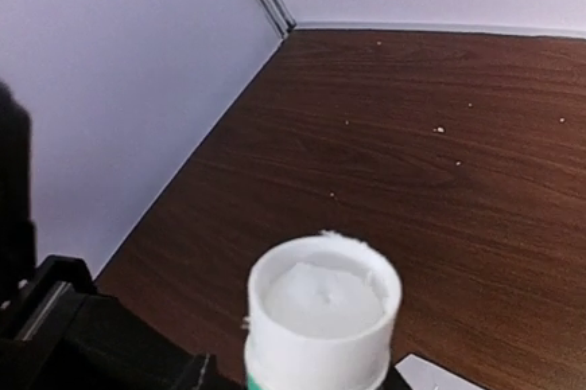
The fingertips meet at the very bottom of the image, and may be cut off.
what's the in-plane offset to the glue stick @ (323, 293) from the tool tip's line
Reply in plain English. Roughly 0.2 inches to the right and 1.7 inches up.
